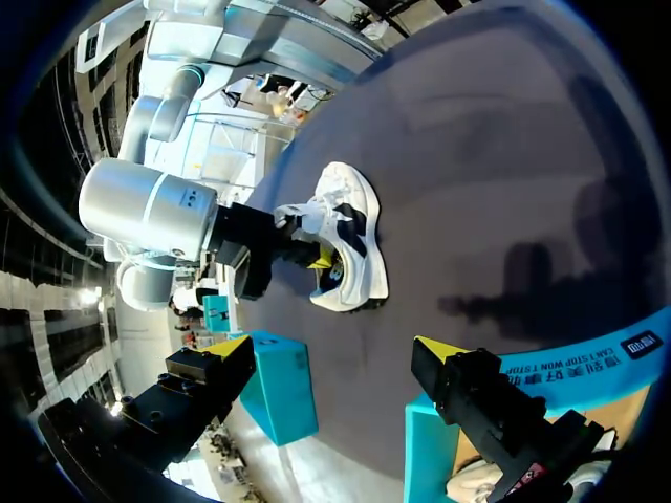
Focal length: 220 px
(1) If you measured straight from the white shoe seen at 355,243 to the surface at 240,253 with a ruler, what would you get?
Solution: 17.8 centimeters
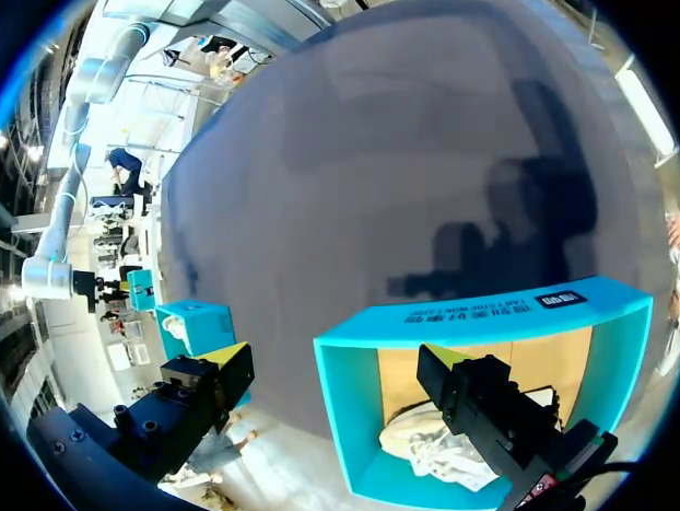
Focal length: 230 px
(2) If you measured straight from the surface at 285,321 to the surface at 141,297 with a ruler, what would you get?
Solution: 143.1 centimeters
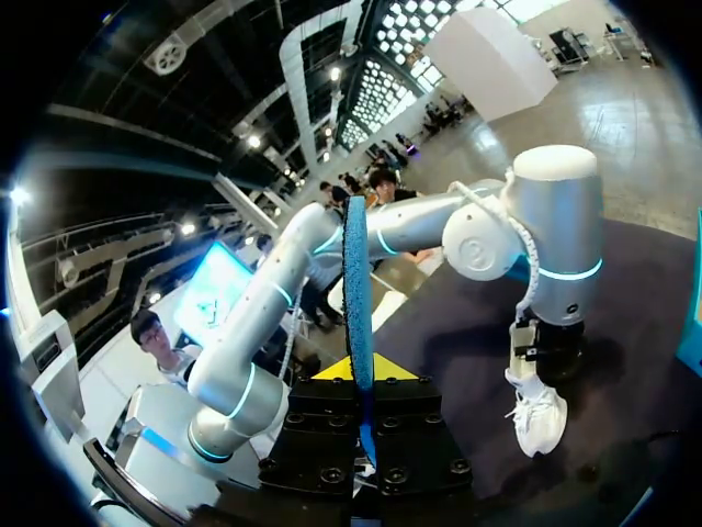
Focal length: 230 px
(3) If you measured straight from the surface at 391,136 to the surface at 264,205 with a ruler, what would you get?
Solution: 484.1 centimeters
